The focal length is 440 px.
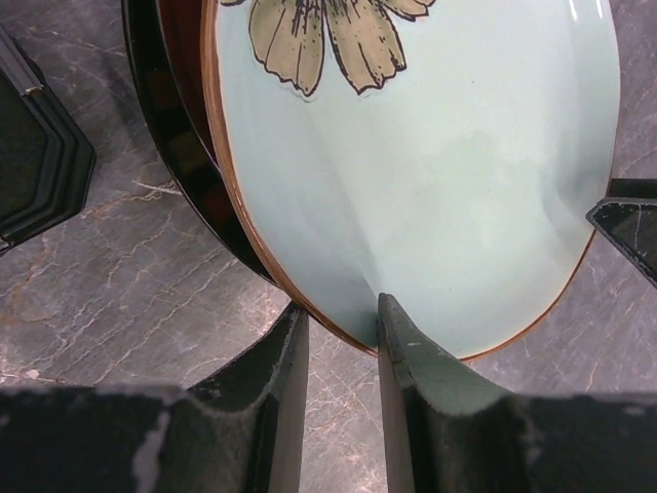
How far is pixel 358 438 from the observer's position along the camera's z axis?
0.230 m

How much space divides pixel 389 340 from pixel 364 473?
0.547 feet

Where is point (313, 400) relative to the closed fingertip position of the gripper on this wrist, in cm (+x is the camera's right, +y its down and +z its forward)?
(-1.4, 5.5, 6.5)

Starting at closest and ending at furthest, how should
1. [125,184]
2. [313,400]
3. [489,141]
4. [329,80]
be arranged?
[329,80]
[125,184]
[489,141]
[313,400]

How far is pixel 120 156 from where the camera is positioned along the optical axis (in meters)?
0.162

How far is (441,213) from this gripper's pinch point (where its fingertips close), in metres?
0.057

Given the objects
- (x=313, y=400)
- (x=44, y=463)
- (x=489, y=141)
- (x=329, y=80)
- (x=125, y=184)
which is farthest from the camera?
(x=313, y=400)

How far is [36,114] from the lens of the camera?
0.342 ft

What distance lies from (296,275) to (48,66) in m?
0.108

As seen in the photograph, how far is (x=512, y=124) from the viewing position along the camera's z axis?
19.0cm

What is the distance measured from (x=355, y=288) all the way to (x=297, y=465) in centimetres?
5.9

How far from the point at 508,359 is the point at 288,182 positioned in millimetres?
210

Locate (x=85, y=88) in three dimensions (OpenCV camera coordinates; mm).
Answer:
(-82, -53, 155)

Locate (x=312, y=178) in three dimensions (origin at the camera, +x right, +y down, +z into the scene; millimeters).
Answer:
(-5, -21, 139)

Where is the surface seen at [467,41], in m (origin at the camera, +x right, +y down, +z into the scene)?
(0.056, -0.082, 0.174)

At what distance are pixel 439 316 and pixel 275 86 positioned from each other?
0.100 m

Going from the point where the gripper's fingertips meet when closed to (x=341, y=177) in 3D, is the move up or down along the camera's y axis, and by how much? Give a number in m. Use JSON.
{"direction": "up", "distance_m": 0.042}

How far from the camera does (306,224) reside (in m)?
0.134

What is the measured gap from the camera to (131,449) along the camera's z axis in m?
0.033

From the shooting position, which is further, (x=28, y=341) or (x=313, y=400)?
(x=313, y=400)

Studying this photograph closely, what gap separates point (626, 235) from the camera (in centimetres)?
18.6

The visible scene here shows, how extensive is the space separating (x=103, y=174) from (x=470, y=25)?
0.494 ft

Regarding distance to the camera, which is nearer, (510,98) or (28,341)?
(28,341)

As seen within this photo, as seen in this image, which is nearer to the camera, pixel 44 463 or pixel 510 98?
pixel 44 463

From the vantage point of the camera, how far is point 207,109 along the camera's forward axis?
4.40 inches

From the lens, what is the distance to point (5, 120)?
0.102 metres

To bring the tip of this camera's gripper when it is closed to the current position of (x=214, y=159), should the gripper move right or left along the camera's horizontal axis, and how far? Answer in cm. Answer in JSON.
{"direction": "left", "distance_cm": 4.5}
